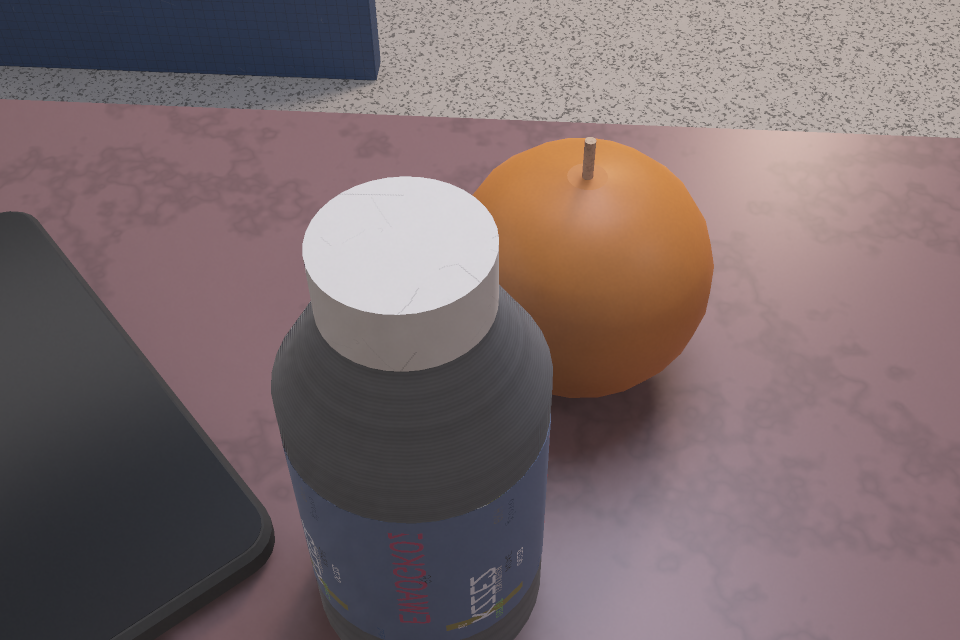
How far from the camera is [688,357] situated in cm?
28.5

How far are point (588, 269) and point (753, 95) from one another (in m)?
1.23

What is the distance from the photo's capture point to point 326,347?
0.571ft

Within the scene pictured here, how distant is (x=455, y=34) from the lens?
1480mm

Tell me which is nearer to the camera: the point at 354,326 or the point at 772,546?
the point at 354,326

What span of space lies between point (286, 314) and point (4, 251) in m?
0.08

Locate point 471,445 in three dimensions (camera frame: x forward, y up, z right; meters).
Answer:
(0.176, -0.020, -0.001)

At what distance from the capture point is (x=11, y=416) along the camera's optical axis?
264 mm

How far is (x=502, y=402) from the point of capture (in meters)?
0.18

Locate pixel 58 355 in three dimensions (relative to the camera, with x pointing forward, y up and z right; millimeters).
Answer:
(277, -9, -106)

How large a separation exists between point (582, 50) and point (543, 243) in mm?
1267

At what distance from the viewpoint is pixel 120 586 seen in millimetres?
234

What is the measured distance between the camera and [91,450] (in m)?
0.26

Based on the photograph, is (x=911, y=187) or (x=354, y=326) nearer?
(x=354, y=326)

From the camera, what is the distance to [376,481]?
176mm

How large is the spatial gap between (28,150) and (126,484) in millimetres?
141

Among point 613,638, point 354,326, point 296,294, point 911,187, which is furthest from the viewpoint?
point 911,187

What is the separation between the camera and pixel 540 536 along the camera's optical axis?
220mm

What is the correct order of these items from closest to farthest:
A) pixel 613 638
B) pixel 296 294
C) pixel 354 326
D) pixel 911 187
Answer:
pixel 354 326 → pixel 613 638 → pixel 296 294 → pixel 911 187

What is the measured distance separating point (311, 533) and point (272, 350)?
91mm

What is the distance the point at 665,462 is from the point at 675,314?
4.0cm

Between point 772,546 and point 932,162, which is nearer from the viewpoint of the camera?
point 772,546

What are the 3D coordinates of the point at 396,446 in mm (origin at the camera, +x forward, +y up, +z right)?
(174, -20, -13)
